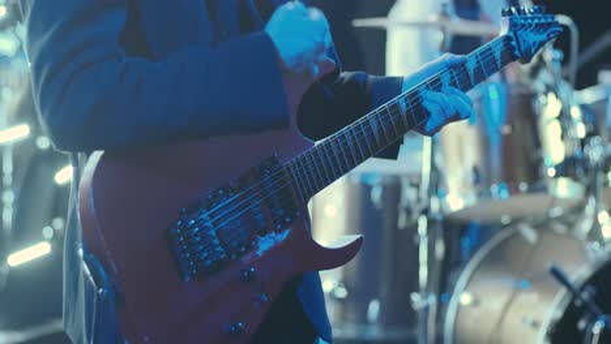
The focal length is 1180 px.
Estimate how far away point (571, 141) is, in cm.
305.4
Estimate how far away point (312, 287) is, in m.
1.820
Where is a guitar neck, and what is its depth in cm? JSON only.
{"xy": [389, 121], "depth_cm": 192.0}
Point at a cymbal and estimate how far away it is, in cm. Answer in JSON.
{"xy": [432, 24], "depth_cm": 293.3}
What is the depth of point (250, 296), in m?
1.737
